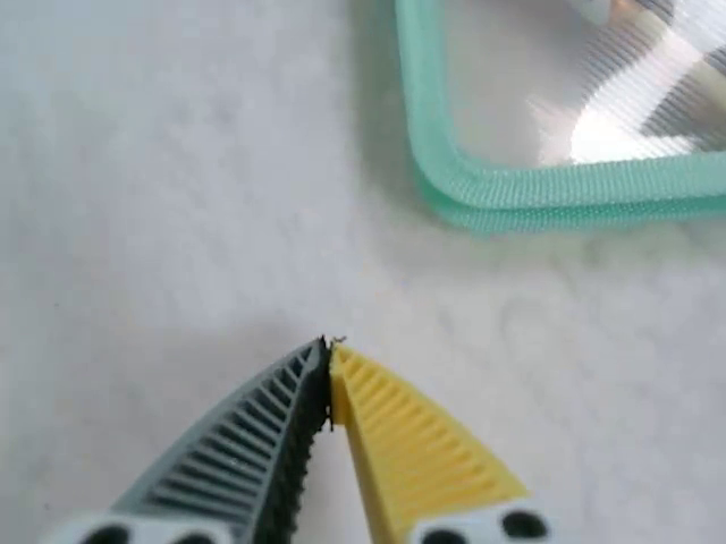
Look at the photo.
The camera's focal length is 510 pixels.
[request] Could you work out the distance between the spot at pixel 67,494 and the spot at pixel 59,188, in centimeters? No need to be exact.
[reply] 10
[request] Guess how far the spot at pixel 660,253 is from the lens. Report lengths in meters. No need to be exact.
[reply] 0.16
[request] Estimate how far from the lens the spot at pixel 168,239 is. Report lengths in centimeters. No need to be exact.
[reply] 18
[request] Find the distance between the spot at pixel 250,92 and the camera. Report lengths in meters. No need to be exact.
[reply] 0.18
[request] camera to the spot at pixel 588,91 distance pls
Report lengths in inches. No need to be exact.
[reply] 7
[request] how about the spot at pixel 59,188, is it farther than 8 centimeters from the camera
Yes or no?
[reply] Yes.
